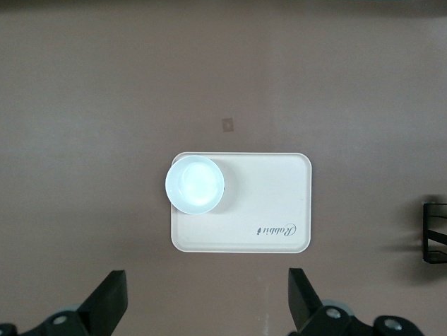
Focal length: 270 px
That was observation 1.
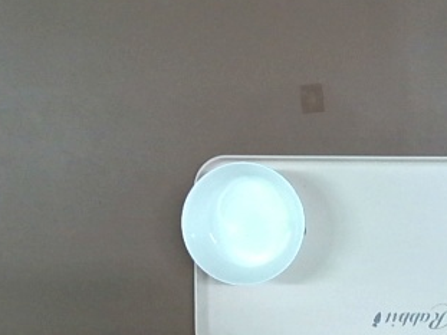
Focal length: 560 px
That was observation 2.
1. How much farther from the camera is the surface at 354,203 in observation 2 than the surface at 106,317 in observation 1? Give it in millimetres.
448 mm
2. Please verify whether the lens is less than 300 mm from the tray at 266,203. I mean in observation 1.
No
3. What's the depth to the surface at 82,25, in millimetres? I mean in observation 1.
610 mm
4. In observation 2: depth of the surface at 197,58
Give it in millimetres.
607 mm
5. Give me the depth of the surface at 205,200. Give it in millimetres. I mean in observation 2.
564 mm
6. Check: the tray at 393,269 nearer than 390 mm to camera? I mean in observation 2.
No
